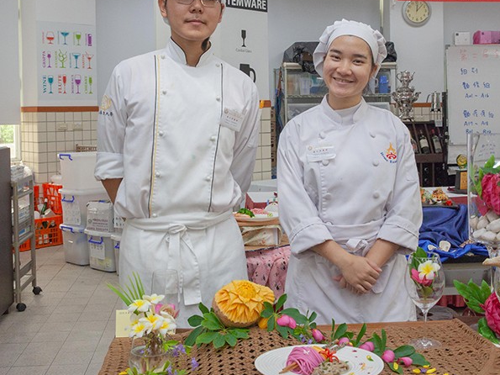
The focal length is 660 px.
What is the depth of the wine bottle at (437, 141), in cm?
765.2
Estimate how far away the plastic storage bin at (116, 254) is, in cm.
598.0
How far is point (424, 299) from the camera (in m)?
1.499
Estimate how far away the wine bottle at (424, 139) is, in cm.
756.6
